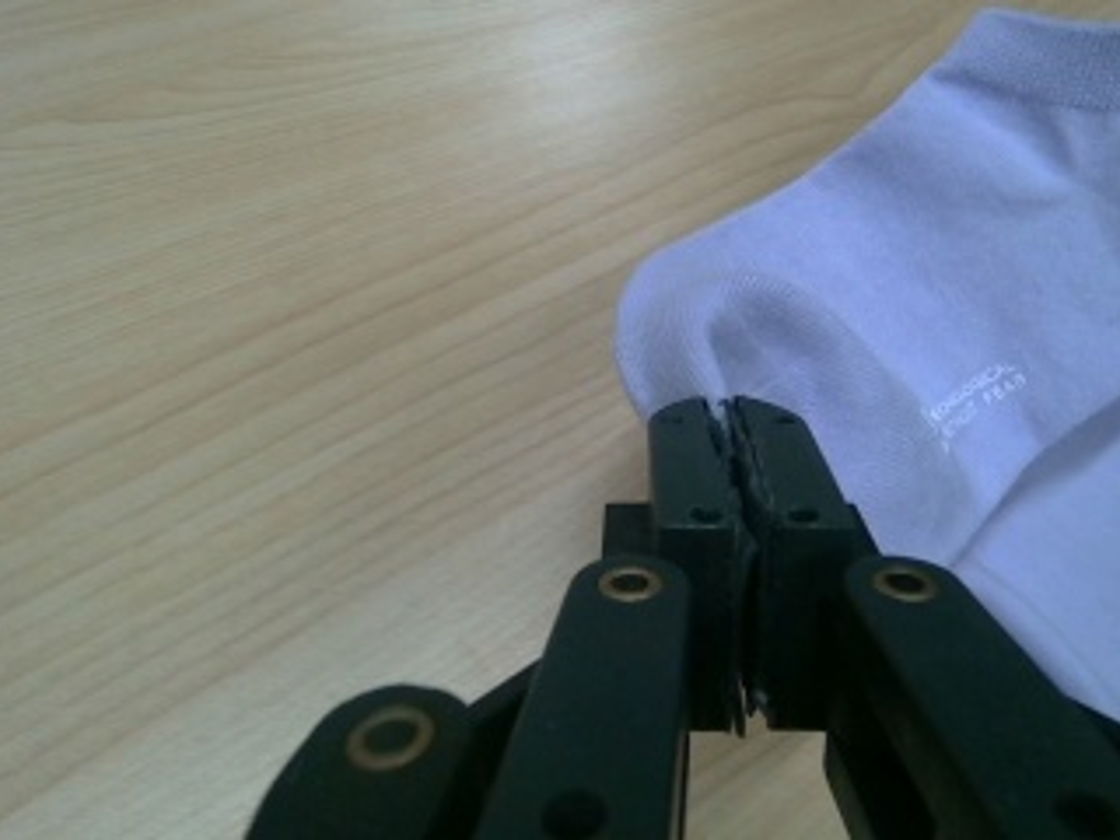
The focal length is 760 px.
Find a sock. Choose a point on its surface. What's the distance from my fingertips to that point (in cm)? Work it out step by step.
Where the fingertips would meet: pixel (705, 471), depth: about 11.4 cm
Sock: pixel (1009, 253), depth: about 16.9 cm
Ahead = object depth - fingertip depth = 16.9 - 11.4 = 5.5 cm
Right of the fingertips: about 7.3 cm
Down from the fingertips: about -4.5 cm
Total distance = sqrt(ahead^2 + right^2 + down^2) = sqrt(5.5^2 + 7.3^2 + (-4.5)^2) = 10.2 cm
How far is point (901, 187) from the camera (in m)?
0.170
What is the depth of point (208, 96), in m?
0.231
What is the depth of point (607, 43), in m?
0.263
